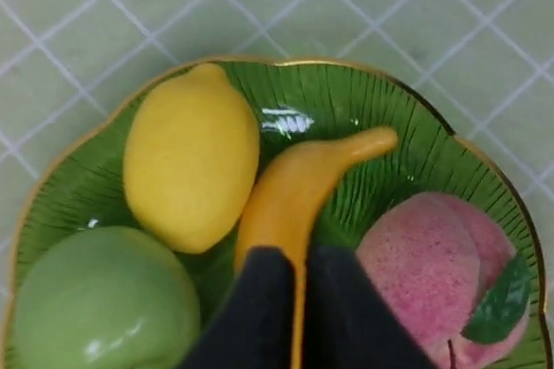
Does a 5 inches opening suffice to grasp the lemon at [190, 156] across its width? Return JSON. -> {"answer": true}
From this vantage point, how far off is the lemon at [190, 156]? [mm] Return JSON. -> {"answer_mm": 368}
